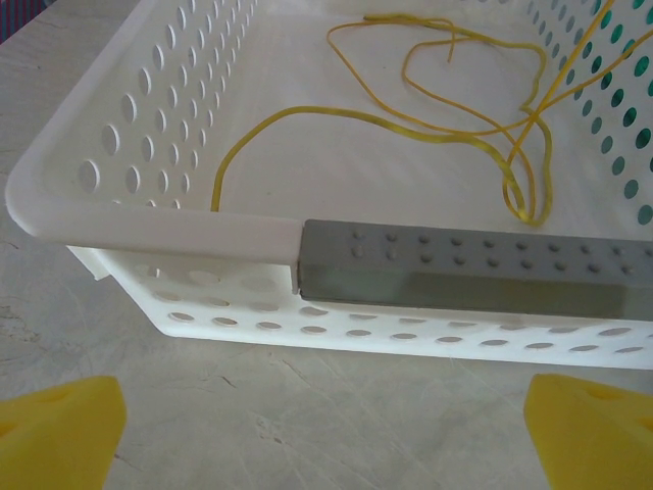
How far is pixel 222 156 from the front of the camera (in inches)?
8.09

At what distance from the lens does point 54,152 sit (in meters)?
0.092

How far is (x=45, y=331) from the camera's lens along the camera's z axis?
15.3 cm

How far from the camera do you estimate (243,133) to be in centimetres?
21.8

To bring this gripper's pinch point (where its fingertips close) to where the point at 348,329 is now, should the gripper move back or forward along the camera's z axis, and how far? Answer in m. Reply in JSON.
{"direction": "forward", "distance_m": 0.031}

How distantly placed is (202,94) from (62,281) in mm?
103

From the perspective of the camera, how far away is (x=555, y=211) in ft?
0.626

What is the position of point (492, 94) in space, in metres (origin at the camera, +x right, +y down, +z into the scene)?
(0.106, -0.094, 0.246)

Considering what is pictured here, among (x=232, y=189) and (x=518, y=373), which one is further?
(x=232, y=189)

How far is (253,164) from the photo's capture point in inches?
8.05

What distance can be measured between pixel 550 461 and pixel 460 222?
4.58 inches

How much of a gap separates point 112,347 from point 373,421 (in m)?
0.100

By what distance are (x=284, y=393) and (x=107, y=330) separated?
73mm

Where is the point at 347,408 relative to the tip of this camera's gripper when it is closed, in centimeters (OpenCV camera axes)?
(0.8, 2.1, 4.6)

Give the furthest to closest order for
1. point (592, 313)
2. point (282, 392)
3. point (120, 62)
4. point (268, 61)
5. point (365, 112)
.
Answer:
point (268, 61)
point (365, 112)
point (282, 392)
point (120, 62)
point (592, 313)

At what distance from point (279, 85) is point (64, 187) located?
17.9 centimetres

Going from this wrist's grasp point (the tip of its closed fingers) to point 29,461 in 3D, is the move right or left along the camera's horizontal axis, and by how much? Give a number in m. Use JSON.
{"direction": "left", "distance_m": 0.049}

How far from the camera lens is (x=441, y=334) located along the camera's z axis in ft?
0.399

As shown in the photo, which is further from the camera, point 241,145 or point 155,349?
point 241,145

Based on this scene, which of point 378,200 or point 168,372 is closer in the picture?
point 168,372

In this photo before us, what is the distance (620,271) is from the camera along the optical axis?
0.074 metres

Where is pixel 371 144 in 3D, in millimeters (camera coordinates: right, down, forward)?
(28, -55, 217)

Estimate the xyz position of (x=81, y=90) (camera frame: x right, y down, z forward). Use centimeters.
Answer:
(-6.4, -4.2, 10.7)

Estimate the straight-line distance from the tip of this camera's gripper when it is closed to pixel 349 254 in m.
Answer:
0.038

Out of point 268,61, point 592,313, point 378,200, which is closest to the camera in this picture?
point 592,313

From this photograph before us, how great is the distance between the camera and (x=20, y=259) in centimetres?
17.2
